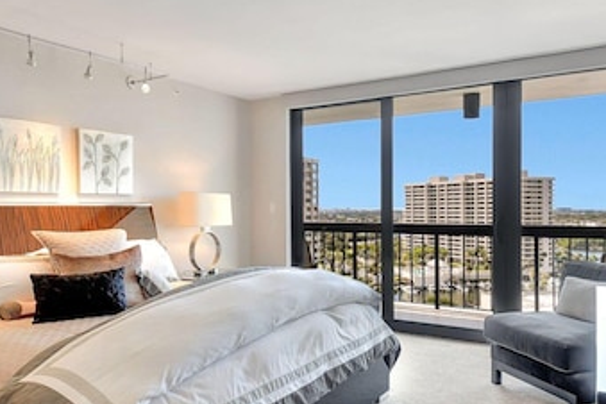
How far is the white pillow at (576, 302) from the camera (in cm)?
363.3
